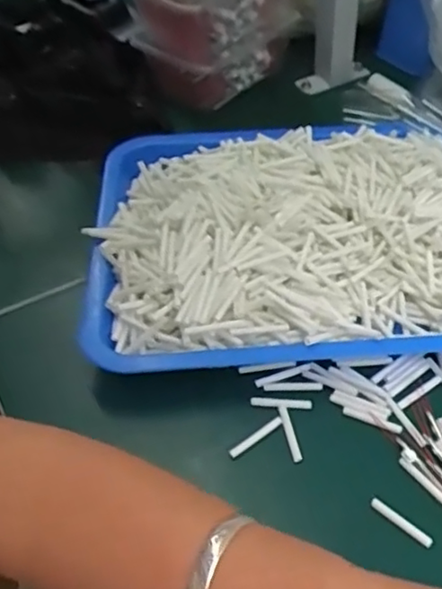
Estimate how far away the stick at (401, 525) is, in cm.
36.6
